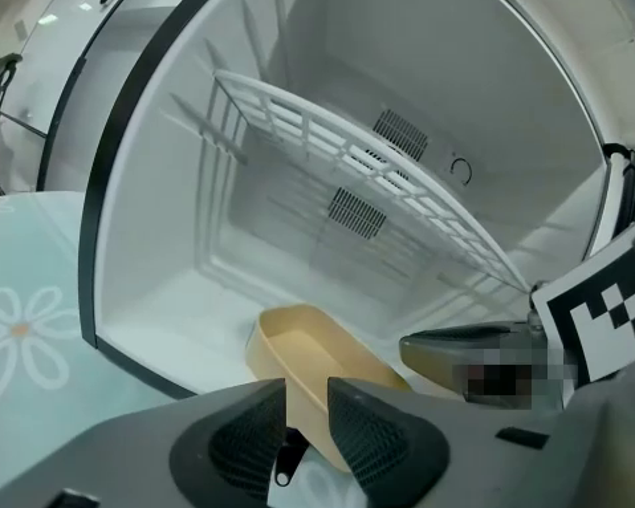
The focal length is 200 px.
[request] Say the depth of the fridge located at (183, 313). Give it in centimeters. Digits only. Write "unknown" for anything that's not in the picture.
[reply] 17.6
[request] Compare the depth of pixel (336, 163) and pixel (411, 234). Which is farther?
[reply] pixel (411, 234)
[request] whether pixel (139, 344) is farther from the viewer than pixel (184, 273)
Return a boolean.
[reply] false
